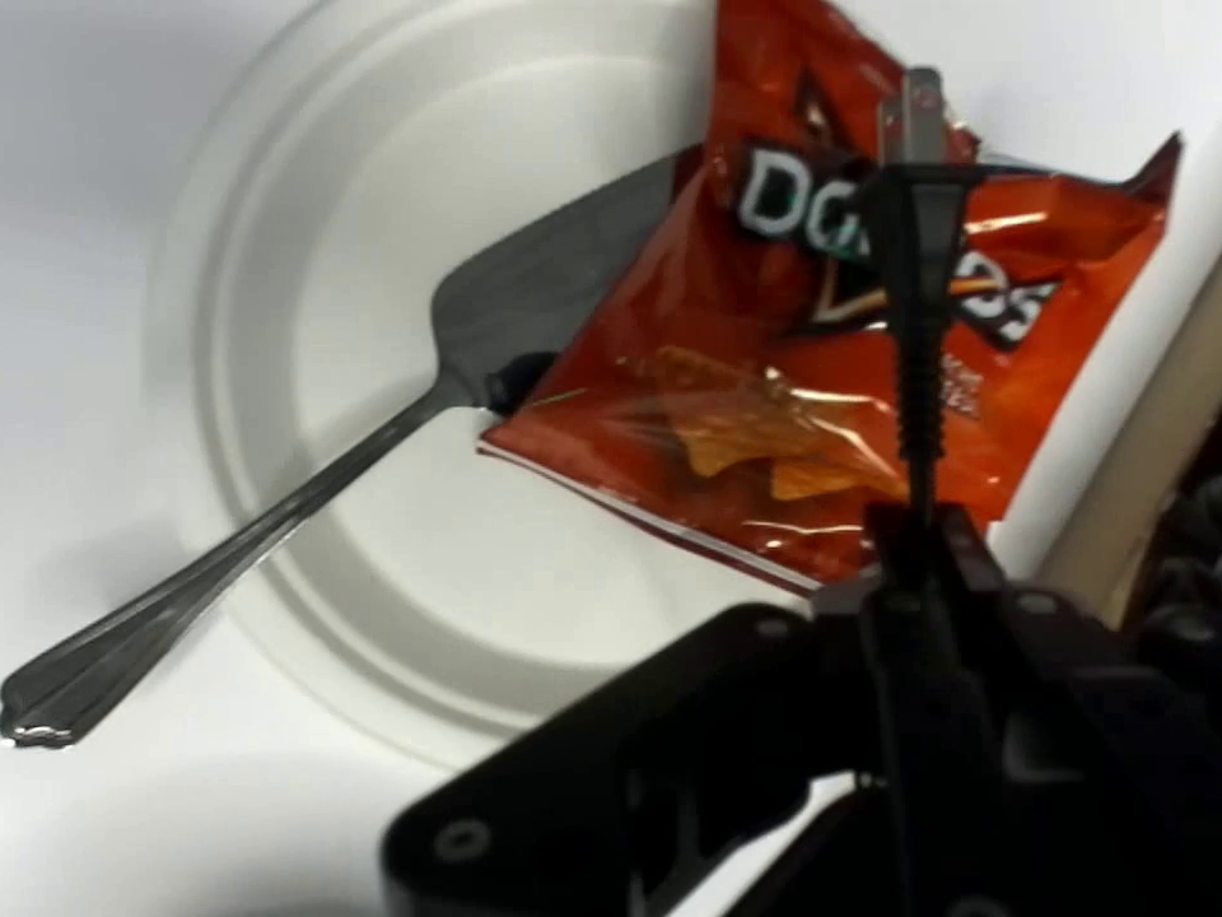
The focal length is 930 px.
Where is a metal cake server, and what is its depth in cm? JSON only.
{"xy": [535, 288], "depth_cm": 24.9}
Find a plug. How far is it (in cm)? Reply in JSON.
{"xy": [922, 241], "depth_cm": 15.1}
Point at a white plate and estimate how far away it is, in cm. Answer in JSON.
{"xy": [363, 255], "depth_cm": 24.2}
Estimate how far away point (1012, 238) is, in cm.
21.2
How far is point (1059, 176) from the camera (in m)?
0.21
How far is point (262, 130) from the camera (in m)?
0.23
